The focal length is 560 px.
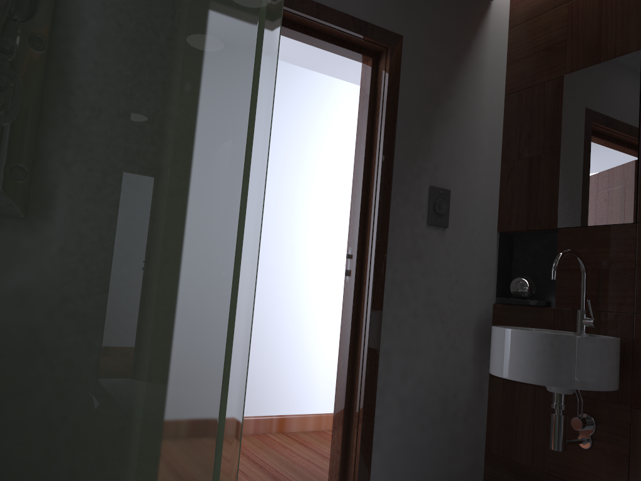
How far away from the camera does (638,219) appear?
195cm

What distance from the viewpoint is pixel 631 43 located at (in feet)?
6.74

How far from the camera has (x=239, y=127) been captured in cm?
108

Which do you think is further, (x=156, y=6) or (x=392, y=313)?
(x=392, y=313)

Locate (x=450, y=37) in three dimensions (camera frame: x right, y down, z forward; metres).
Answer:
(0.56, -0.87, 2.40)

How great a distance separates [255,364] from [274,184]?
1183 mm

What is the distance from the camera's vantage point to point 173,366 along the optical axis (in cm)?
99

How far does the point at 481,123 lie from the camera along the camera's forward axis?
247cm

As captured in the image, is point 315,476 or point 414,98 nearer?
point 414,98

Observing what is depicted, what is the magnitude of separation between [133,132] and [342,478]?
1.64 meters

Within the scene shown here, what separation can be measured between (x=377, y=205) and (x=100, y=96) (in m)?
1.36

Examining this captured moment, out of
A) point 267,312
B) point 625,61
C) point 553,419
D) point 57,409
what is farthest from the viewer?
point 267,312

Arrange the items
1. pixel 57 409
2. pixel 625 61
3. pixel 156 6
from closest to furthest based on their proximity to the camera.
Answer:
pixel 57 409, pixel 156 6, pixel 625 61

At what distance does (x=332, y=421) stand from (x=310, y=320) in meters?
0.71

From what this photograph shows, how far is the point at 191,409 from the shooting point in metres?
1.01

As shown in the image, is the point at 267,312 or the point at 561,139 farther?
the point at 267,312

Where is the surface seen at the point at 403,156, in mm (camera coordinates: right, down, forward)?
(335, -337, 2239)

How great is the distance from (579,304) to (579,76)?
2.97 ft

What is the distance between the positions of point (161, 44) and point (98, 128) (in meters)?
0.20

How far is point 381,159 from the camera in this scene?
2.18m

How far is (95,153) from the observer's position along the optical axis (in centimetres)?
94

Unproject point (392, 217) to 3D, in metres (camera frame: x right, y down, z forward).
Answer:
(0.29, -0.09, 2.20)

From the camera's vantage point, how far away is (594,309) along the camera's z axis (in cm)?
205
